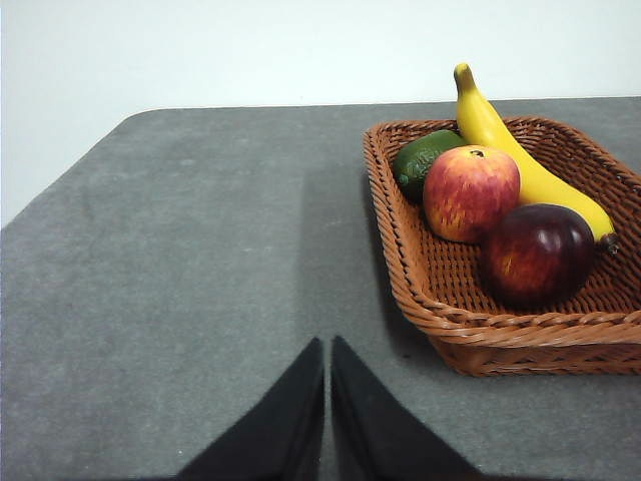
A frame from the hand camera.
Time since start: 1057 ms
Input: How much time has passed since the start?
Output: 1057 ms
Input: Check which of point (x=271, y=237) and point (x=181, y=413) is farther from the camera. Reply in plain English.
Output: Point (x=271, y=237), it's more distant.
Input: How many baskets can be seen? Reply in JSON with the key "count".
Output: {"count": 1}
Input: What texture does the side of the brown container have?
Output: It has a woven texture, like wicker.
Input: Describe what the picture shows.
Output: A brown woven basket holding a banana, a red and yellow fruit, a dark red fruit and a green fruit sits on a grey surface, with a dark blurry shape at the bottom edge.
